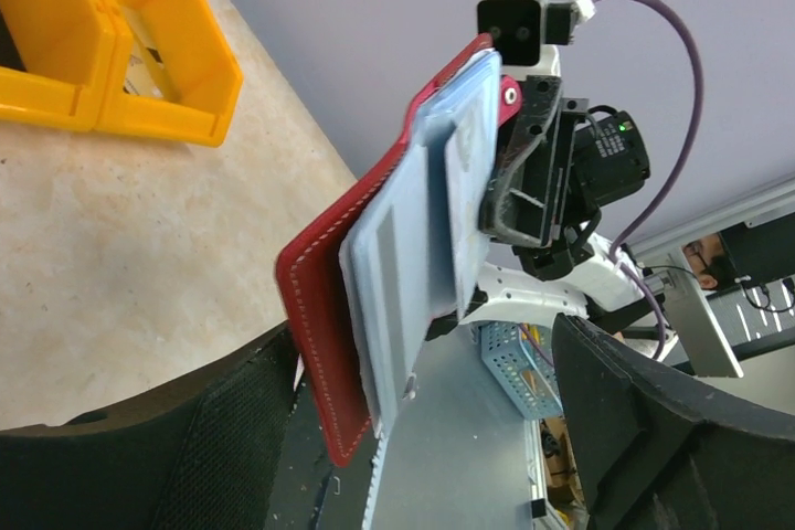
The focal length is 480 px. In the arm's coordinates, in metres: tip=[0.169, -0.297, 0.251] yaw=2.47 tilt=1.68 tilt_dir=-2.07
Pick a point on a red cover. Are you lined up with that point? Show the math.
Red cover: at (332, 374)
Where the gripper would land, going straight down: (31, 517)
Offset right in the image ≈ -0.026 m (measured parallel to the ground, though from here the point appears right of the landing spot)
Offset up in the image ≈ -0.031 m (measured parallel to the ground, though from here the point appears above the landing spot)
Image right, in the arm's axes = (cos(yaw), sin(yaw)) = (cos(2.47), sin(2.47)) = (-0.783, 0.622)
Image up, in the arm's axes = (-sin(yaw), cos(yaw)) = (-0.622, -0.783)
Move = offset right * image right + offset up * image up = -0.026 * (-0.783, 0.622) + (-0.031) * (-0.622, -0.783) = (0.040, 0.008) m
Goal = tip + move = (0.169, -0.297) + (0.040, 0.008) = (0.209, -0.289) m
Distance to move = sqrt(0.040^2 + 0.008^2) = 0.041 m
Lined up (within 0.02 m)? 0.041 >= 0.02, so no
